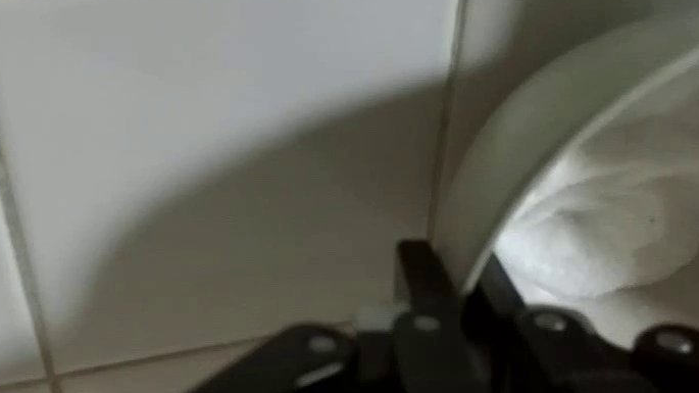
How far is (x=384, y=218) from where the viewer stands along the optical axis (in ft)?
0.687

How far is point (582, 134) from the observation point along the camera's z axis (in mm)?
141

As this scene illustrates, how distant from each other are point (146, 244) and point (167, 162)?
0.024 meters

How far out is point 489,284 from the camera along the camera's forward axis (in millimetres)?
149

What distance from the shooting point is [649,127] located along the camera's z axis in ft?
0.688

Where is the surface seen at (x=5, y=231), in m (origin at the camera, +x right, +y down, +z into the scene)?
(-0.082, 0.008, 0.175)

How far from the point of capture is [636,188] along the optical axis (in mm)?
219

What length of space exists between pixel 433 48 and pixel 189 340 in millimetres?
105

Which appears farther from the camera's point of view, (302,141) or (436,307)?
(302,141)

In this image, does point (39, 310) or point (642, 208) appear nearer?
point (39, 310)

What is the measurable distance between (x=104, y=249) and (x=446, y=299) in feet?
0.304

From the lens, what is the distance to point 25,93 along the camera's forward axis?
0.159 metres

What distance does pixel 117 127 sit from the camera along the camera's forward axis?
0.170m

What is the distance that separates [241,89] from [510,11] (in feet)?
0.225

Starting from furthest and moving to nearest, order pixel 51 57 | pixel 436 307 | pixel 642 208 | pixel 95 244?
pixel 642 208 > pixel 95 244 > pixel 51 57 > pixel 436 307

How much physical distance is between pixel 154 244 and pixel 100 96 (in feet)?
0.142

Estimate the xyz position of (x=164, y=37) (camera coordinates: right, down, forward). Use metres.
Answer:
(-0.040, -0.035, 0.162)

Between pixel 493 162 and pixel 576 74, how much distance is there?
0.080 feet

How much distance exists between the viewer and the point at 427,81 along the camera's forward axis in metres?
0.189

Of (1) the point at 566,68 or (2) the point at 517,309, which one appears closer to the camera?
(2) the point at 517,309

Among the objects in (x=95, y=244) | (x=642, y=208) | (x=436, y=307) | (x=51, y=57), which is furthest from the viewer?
(x=642, y=208)

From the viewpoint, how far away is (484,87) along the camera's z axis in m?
0.196

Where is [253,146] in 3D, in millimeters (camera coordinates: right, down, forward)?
(-24, -12, 184)
